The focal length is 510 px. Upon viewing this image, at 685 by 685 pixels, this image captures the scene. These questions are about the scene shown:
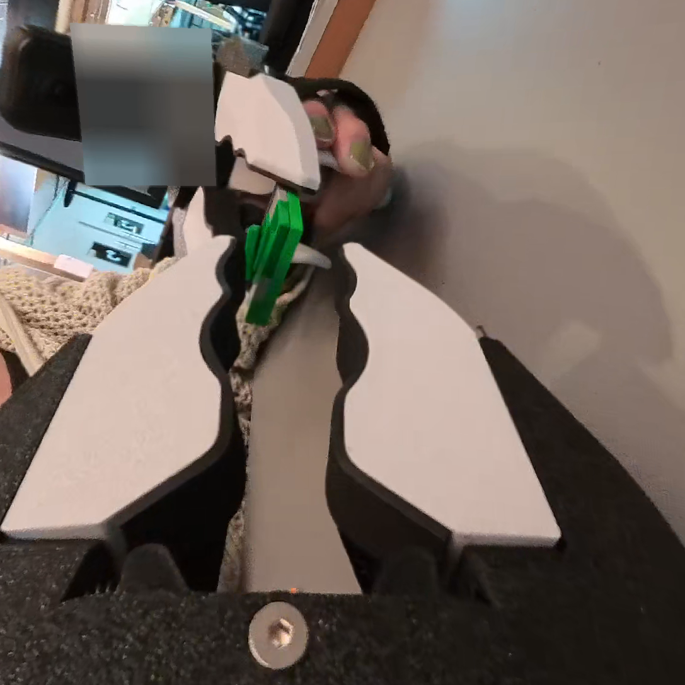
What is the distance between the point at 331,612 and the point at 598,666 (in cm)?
2.7

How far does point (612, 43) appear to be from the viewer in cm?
15.8

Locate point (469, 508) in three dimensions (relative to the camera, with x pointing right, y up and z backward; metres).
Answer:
(0.015, -0.020, -0.071)

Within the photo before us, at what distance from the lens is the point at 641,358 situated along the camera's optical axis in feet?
0.41

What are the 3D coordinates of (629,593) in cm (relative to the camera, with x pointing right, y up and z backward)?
(3.1, -2.7, -6.5)

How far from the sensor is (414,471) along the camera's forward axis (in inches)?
2.91

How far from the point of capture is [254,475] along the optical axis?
0.35 metres

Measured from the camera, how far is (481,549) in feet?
0.22

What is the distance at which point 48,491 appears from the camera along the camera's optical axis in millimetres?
65

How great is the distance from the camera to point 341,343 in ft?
0.35

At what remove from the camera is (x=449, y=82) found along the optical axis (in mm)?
249

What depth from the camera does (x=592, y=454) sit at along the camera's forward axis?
0.261 feet

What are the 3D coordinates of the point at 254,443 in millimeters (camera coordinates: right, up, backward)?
(-68, -69, -373)
